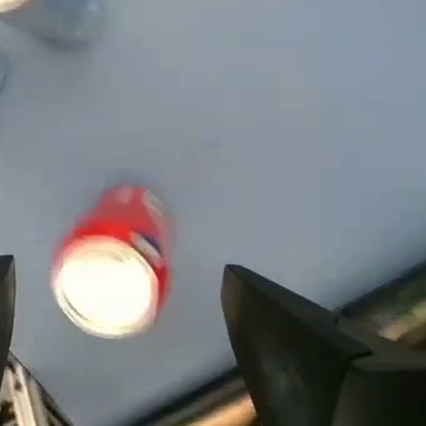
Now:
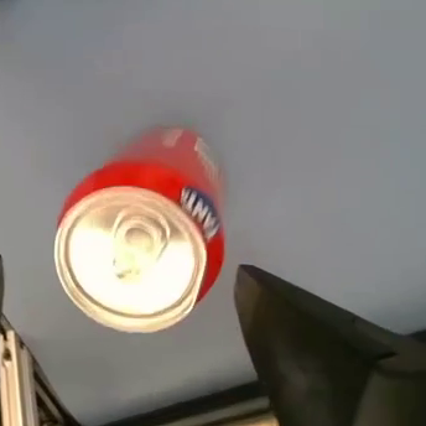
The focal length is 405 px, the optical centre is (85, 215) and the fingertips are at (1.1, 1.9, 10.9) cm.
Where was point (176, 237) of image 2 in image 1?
[135, 271]
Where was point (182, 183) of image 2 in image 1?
[135, 232]
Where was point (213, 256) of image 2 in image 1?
[163, 280]
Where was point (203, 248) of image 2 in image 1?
[155, 276]
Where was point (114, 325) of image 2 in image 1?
[100, 334]
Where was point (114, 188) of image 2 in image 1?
[88, 239]
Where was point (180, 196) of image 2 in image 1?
[134, 241]
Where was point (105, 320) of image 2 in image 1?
[95, 331]
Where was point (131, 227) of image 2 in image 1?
[103, 266]
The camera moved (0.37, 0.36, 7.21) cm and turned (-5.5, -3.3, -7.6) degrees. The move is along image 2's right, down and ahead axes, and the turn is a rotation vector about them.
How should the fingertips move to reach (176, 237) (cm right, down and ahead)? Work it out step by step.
Match in image 1: (135, 271)
Lens distortion: small
With the camera's turn undone = (135, 271) rotated by (5.5, 3.3, 7.6) degrees = (153, 240)
Parallax in x = 153 - 176 = -23 px
Pixels from centre = 153 - 85 = 68 px
Depth = (focal length × move right - pixels from centre × move ahead) / parallax = (405 × 0.37 - 68 × 7.21) / (-23) = (149.85 - 490.28) / (-23) = -340.43 / (-23) = 14.8 cm
Right of the camera = (x - centre x) × depth / focal length = (176 - 85) × 14.8 / 405 = 3.3 cm
Down from the camera = (y - centre y) × depth / focal length = (237 - 215) × 14.8 / 405 = 0.8 cm
Offset = (right, down, depth) - fingertips = (3.3, 0.8, 14.8) - (1.1, 1.9, 10.9) = (2.2, -1.1, 3.9) cm
Would closing now pinch that exact spot? no
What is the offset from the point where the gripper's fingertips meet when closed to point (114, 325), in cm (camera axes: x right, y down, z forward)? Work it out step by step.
Match in image 1: (100, 334)
Lens distortion: small
With the camera's turn undone = (100, 334) rotated by (5.5, 3.3, 7.6) degrees = (110, 296)
Parallax in y = 296 - 325 = -29 px
Pixels from centre = 296 - 215 = 81 px
Depth = (focal length × move down - pixels from centre × move ahead) / parallax = (405 × 0.36 - 81 × 7.21) / (-29) = (145.8 - 584.01) / (-29) = -438.21 / (-29) = 15.1 cm
Right of the camera = (x - centre x) × depth / focal length = (114 - 85) × 15.1 / 405 = 1.1 cm
Down from the camera = (y - centre y) × depth / focal length = (325 - 215) × 15.1 / 405 = 4.1 cm
Offset = (right, down, depth) - fingertips = (1.1, 4.1, 15.1) - (1.1, 1.9, 10.9) = (0.0, 2.2, 4.2) cm
Would closing now pinch that exact spot? no
